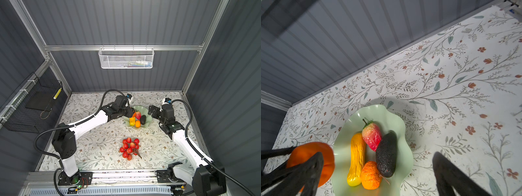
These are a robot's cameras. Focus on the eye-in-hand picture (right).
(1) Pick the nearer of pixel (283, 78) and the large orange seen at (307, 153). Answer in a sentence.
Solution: Measured from the camera, the closer of pixel (283, 78) and the large orange seen at (307, 153) is the large orange seen at (307, 153).
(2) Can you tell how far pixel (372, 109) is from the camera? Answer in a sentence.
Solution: Along the camera's viewing axis, pixel (372, 109) is 31.2 centimeters out.
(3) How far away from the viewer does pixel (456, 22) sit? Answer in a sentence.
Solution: The distance from the camera to pixel (456, 22) is 41.1 centimeters.
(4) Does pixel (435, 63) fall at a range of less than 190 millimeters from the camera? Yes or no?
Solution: no
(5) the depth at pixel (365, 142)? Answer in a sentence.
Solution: In camera coordinates, pixel (365, 142) has a depth of 29.9 centimeters.
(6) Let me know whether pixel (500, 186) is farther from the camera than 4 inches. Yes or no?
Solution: yes
